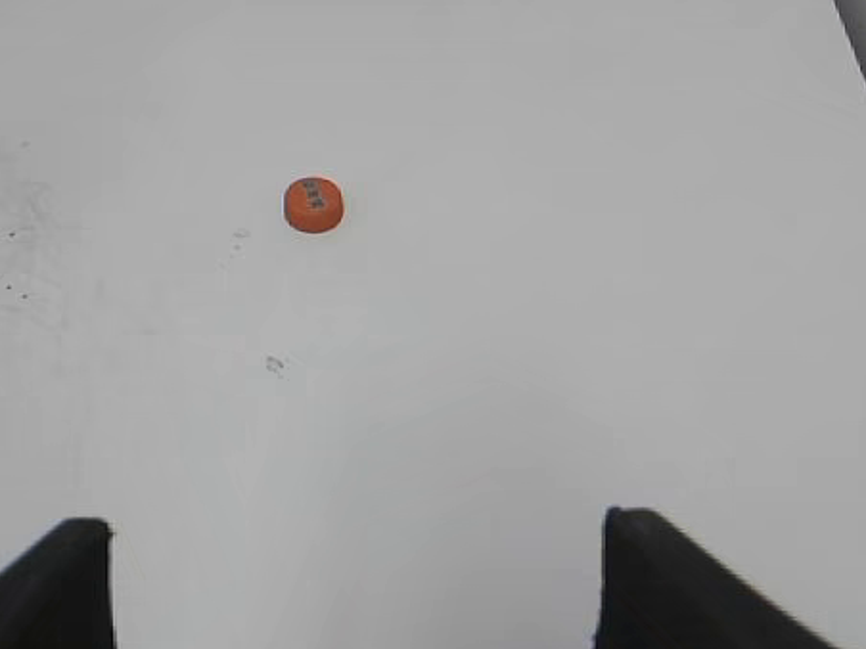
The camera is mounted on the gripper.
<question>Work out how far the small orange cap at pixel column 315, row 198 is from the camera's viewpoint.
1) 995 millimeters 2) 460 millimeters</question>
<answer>2</answer>
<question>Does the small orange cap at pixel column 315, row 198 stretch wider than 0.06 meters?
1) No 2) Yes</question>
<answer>1</answer>
